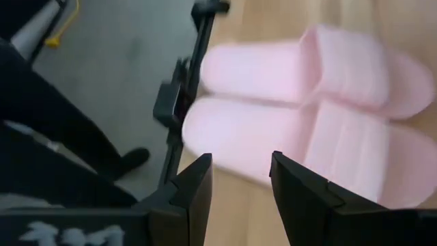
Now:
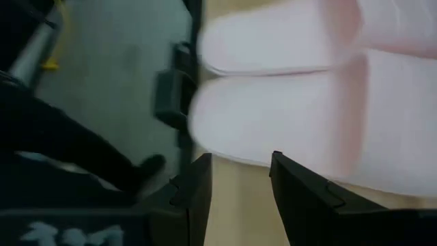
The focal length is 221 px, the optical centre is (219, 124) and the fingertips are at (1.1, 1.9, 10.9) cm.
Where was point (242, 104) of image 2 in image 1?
[226, 120]
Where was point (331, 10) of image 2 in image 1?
[305, 61]
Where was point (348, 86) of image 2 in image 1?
[305, 122]
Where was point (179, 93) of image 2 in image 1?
[175, 101]
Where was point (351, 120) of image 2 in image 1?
[302, 148]
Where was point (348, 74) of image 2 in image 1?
[307, 113]
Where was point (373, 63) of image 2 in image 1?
[322, 110]
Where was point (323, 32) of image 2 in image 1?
[296, 76]
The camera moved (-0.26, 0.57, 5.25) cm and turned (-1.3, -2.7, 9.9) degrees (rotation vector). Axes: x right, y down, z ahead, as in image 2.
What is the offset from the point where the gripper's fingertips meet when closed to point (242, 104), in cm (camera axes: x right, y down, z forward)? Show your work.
In image 1: (226, 120)
Lens distortion: small
With the camera's turn undone = (226, 120) rotated by (1.3, 2.7, -9.9) degrees = (235, 113)
Shift in y = 113 - 104 = 9 px, too small to triangulate
Estimated depth ≈ 20.0 cm
Right of the camera = (x - centre x) · depth / focal length = (242 - 219) · 20.0 / 221 = 2.1 cm
Down from the camera = (y - centre y) · depth / focal length = (104 - 124) · 20.0 / 221 = -1.8 cm
From the fingertips = (right, down, depth) - fingertips = (2.1, -1.8, 20.0) - (1.1, 1.9, 10.9) = (1.0, -3.7, 9.1) cm
Between the fingers? no
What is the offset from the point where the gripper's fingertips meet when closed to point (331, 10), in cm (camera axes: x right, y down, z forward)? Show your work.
In image 1: (305, 61)
Lens distortion: small
With the camera's turn undone = (305, 61) rotated by (1.3, 2.7, -9.9) degrees = (305, 39)
Shift in y = 39 - 10 = 29 px
Pixels from centre = 39 - 124 = -85 px
Depth = (focal length · move down - pixels from centre · move ahead) / shift = (221 · 0.57 - (-85) · 5.25) / 29 = (125.97 - (-446.25)) / 29 = 572.22 / 29 = 19.7 cm
Right of the camera ≈ 10.1 cm
Down from the camera ≈ -10.3 cm
From the fingertips = (right, down, depth) - fingertips = (10.1, -10.3, 19.7) - (1.1, 1.9, 10.9) = (9.0, -12.2, 8.8) cm
Between the fingers? no
